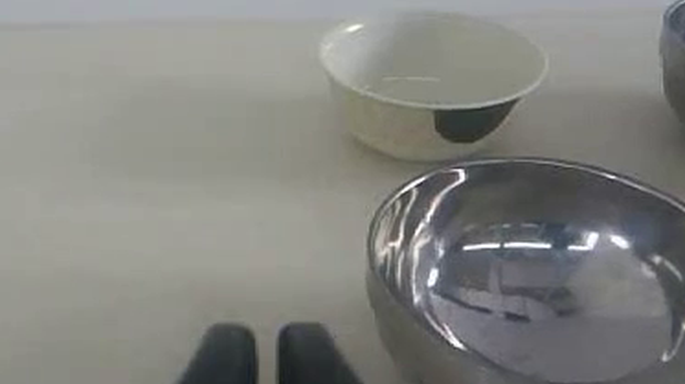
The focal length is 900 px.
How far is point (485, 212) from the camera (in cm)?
37.9
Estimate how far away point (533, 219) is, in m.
0.38
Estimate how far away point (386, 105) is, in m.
0.47
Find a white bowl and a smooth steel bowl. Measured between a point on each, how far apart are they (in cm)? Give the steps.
White bowl: pixel (425, 81), depth ~ 56.6 cm
Smooth steel bowl: pixel (566, 307), depth ~ 34.1 cm
Offset across the image ~ 11.1 cm
Depth offset = 56.6 - 34.1 = 22.5 cm
Distance = sqrt(offset across the image**2 + depth offset**2) = sqrt(11.1**2 + 22.5**2) = 25.1 cm
